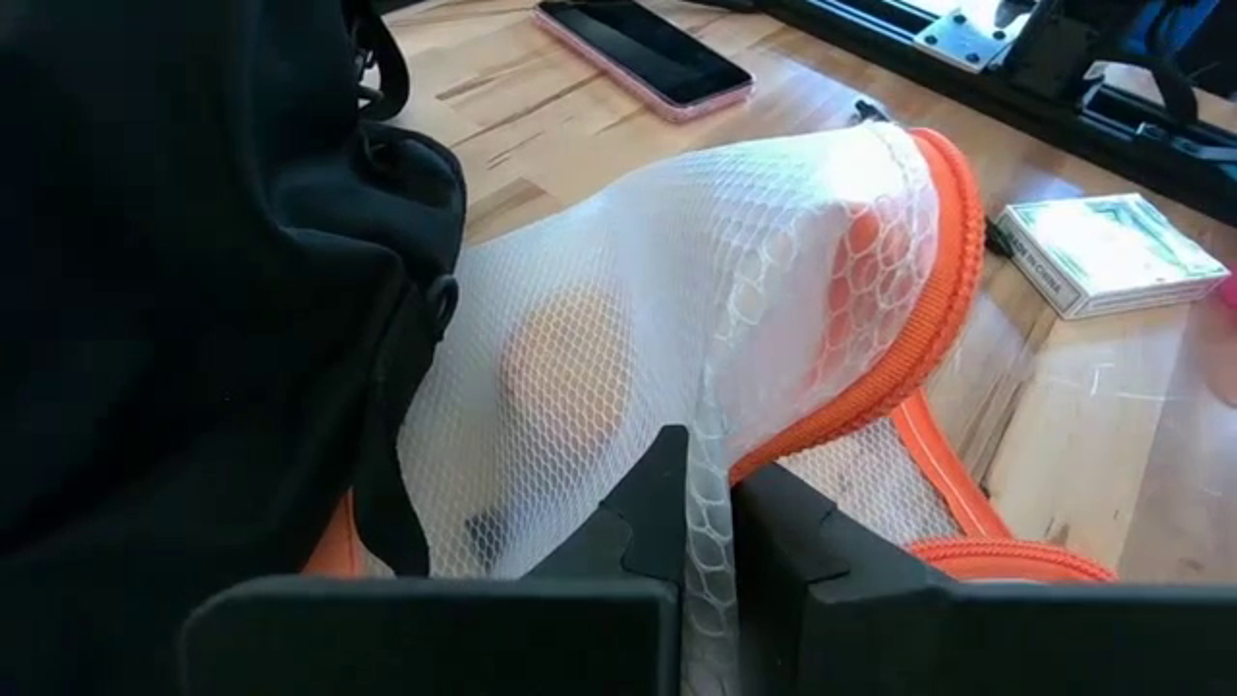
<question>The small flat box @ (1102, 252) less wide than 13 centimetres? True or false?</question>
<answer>true</answer>
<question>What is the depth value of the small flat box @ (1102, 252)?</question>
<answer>about 31.6 centimetres</answer>
